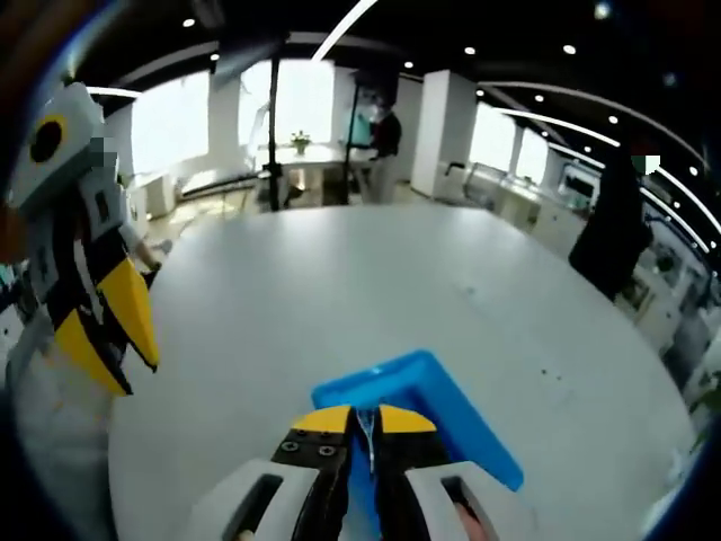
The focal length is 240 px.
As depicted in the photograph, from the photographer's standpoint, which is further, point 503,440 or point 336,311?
point 336,311

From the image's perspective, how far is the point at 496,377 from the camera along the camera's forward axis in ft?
0.88

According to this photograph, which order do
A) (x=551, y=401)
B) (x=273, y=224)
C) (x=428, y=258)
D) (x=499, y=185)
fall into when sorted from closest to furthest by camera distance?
(x=551, y=401), (x=428, y=258), (x=273, y=224), (x=499, y=185)

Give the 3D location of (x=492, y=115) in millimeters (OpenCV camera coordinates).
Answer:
(2186, -2893, 2826)

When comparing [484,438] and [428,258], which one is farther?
[428,258]

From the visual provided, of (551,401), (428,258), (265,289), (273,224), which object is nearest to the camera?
(551,401)

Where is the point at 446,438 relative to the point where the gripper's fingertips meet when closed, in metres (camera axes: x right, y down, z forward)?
(0.081, 0.100, 0.073)

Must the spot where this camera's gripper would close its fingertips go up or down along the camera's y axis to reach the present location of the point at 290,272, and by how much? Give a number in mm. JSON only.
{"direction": "up", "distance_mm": 84}

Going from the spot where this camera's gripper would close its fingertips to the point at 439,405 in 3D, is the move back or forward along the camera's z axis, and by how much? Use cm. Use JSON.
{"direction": "forward", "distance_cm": 9.5}

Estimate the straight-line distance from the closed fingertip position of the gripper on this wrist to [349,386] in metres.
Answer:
0.08

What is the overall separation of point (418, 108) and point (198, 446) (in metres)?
4.17

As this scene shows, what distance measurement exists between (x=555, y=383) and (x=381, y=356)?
283mm

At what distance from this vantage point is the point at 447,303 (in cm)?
38.5

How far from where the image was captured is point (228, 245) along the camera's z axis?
1.581 feet

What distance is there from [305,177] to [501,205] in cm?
214.8

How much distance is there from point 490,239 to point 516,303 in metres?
0.32

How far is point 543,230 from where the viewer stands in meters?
1.74

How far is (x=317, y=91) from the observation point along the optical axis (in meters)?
2.41

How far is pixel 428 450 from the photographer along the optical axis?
0.07 metres

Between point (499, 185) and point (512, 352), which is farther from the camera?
point (499, 185)

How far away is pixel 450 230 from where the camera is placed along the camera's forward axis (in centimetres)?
66.2

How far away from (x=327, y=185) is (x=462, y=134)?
2.25 metres

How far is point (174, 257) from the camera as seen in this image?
421 millimetres

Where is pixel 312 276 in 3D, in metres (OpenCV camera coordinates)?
(-0.092, -0.014, 0.412)

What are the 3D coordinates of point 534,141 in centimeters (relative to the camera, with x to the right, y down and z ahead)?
(324.8, -274.5, 302.2)

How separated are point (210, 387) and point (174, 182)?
12.434 feet

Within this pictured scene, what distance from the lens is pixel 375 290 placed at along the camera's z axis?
396mm
